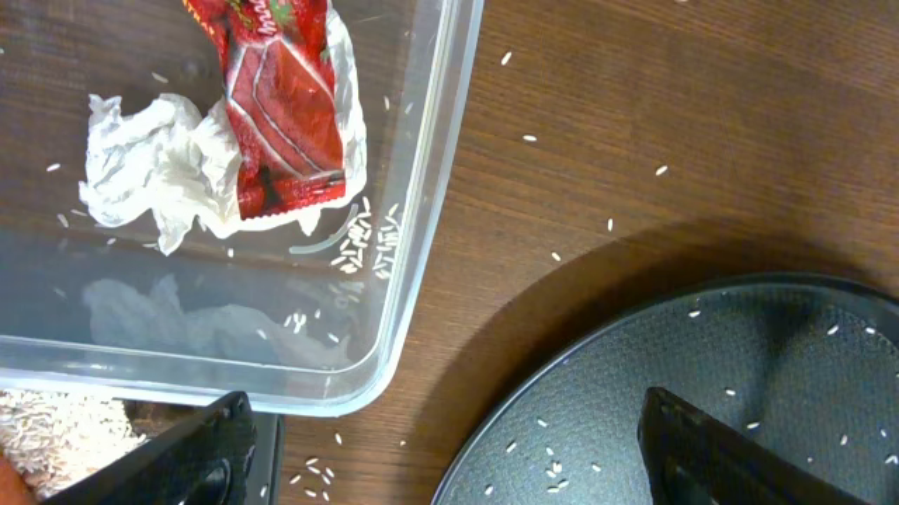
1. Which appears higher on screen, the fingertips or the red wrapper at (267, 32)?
The red wrapper at (267, 32) is higher in the picture.
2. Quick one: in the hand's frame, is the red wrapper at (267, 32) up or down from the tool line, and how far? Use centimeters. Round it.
It's 7 centimeters up.
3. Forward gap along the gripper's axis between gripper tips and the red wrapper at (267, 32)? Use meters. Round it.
It's 0.12 meters.
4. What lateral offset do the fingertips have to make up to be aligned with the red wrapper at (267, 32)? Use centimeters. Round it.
Close to 7 centimeters to the left.
